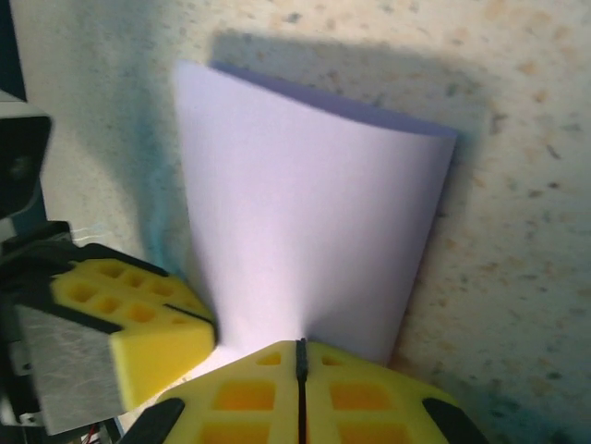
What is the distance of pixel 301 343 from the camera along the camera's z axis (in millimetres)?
85

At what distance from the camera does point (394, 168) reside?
0.070 metres

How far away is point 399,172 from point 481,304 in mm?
29

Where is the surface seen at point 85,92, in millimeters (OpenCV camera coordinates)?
(-155, -98, 263)

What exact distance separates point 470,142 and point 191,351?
0.126m

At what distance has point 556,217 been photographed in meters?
0.054

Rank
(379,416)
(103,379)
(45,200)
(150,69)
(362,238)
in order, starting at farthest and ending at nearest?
(45,200)
(150,69)
(103,379)
(362,238)
(379,416)

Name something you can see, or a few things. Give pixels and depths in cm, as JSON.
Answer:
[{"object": "sheet", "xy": [305, 213], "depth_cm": 9.4}]

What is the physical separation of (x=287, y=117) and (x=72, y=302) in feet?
0.339

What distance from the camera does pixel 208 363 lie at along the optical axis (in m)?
0.166

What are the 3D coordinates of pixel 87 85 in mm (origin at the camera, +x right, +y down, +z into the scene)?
(-149, -100, 255)

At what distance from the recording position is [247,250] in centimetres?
12.2

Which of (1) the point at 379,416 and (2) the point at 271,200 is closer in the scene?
(1) the point at 379,416

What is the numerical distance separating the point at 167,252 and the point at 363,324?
128 millimetres

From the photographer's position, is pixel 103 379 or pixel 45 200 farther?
pixel 45 200

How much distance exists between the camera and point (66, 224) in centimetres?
19.2

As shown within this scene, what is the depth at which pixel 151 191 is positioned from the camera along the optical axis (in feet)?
0.615

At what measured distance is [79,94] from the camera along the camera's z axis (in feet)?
0.911
